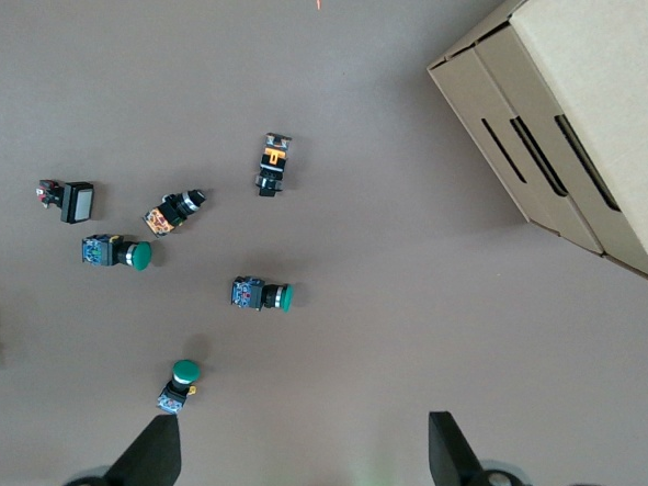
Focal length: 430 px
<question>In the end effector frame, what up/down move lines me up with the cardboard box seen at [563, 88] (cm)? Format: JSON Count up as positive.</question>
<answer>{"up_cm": 16.4}</answer>
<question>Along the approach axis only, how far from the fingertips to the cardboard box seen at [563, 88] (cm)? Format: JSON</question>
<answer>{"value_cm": 13.8}</answer>
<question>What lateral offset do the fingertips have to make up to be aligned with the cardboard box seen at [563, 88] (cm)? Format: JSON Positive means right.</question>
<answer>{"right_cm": 16.7}</answer>
